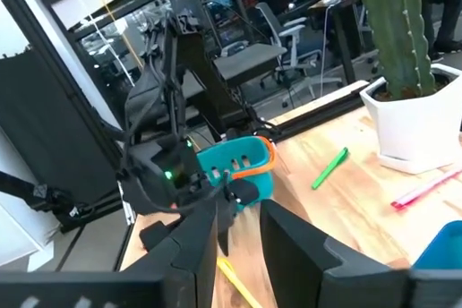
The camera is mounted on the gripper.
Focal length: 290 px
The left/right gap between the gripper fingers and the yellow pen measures 0.05 metres to the right.
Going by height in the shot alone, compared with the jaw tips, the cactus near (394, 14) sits higher.
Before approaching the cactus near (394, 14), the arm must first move 0.24 metres to the right and 0.11 metres up.
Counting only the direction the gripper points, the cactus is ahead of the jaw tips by 0.35 metres.
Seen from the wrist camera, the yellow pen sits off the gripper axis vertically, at 0.28 metres down.
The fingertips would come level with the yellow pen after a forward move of 0.22 metres.
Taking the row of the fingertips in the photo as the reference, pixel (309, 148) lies above it.
